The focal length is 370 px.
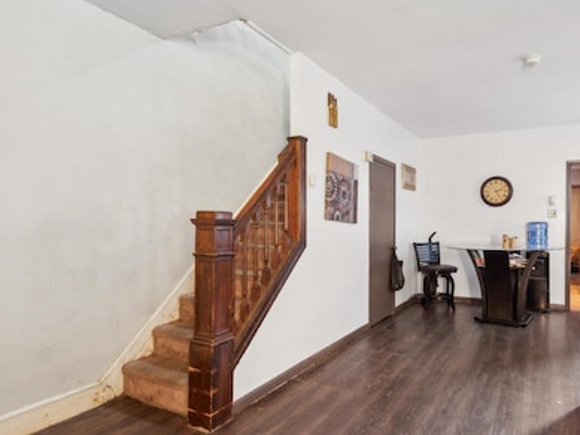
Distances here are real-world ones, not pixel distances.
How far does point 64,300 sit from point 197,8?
6.85 feet

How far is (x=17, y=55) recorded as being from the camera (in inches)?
92.9

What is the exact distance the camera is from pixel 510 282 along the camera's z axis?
419 centimetres

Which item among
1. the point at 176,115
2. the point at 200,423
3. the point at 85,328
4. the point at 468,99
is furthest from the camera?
the point at 468,99

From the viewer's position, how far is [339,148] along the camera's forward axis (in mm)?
3704

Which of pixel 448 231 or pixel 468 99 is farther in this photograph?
pixel 448 231

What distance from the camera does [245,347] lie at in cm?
253

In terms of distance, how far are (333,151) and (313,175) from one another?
447 mm

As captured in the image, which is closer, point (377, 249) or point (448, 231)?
point (377, 249)

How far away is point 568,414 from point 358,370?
60.2 inches

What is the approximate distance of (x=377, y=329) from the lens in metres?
4.21

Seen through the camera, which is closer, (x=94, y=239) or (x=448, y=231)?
(x=94, y=239)

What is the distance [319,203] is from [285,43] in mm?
1341

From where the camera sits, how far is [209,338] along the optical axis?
2.28m

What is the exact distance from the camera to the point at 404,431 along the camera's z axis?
2082mm

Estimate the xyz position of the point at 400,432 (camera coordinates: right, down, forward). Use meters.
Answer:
(0.66, 1.27, 2.07)

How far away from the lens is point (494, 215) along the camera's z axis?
5315 mm

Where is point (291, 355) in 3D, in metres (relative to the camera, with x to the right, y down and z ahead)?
(0.04, 1.12, 3.00)

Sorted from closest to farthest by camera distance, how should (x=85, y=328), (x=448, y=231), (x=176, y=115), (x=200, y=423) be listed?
(x=200, y=423)
(x=85, y=328)
(x=176, y=115)
(x=448, y=231)

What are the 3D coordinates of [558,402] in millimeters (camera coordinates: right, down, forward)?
(1852, 1280, 2259)

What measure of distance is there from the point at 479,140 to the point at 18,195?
220 inches

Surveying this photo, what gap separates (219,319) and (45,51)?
6.19ft

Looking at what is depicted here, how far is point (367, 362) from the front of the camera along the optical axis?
3207mm
